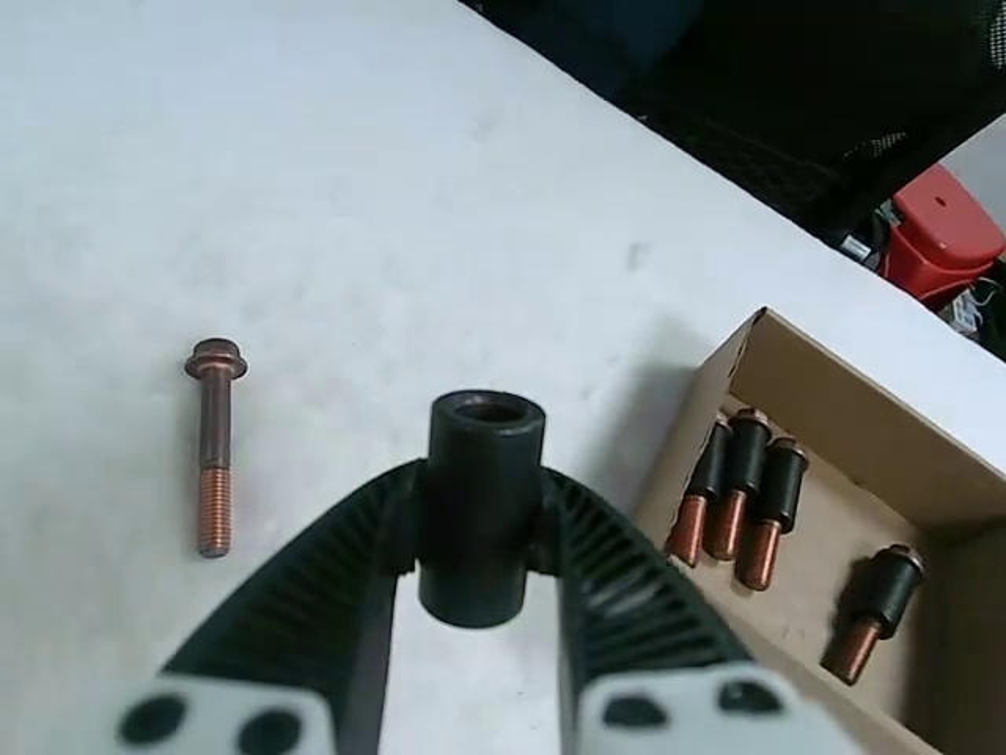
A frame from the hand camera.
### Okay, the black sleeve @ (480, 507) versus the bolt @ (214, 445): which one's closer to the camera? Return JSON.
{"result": "black sleeve"}

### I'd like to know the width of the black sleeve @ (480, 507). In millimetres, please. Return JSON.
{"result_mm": 21}

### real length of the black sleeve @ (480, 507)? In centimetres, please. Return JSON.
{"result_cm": 4.2}

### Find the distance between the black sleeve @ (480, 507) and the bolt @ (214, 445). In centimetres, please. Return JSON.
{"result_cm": 14.6}

